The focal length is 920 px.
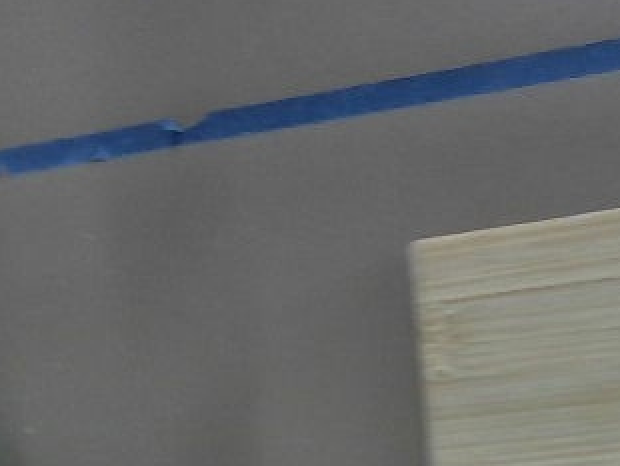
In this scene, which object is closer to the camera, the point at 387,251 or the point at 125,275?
the point at 387,251

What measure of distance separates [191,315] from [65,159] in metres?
0.07

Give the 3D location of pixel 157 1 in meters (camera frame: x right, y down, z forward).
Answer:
(-0.052, -0.080, 0.329)

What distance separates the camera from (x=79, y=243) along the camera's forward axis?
33.1 cm

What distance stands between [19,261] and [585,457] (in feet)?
0.67

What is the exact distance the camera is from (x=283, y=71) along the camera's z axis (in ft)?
1.02

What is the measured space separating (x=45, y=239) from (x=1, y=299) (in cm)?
2.6

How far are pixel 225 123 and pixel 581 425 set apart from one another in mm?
152

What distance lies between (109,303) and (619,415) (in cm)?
17.3

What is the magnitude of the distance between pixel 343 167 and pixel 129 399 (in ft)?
0.35

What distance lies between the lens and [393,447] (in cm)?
29.0

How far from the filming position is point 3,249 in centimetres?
34.0

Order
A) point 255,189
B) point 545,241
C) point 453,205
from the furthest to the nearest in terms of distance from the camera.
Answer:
point 255,189
point 453,205
point 545,241

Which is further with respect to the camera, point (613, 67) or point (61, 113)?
point (61, 113)

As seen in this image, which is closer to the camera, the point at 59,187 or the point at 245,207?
the point at 245,207

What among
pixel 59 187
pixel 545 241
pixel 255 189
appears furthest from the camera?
pixel 59 187

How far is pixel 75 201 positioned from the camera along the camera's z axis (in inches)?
13.09

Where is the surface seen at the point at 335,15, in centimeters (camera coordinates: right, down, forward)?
(0.8, -7.2, 30.7)

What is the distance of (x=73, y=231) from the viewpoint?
0.33 metres

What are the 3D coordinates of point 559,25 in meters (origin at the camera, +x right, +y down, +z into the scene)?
(0.078, -0.066, 0.283)

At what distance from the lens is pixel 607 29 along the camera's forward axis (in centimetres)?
27.7

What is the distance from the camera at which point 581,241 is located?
0.854ft

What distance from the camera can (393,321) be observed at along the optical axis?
0.29 metres
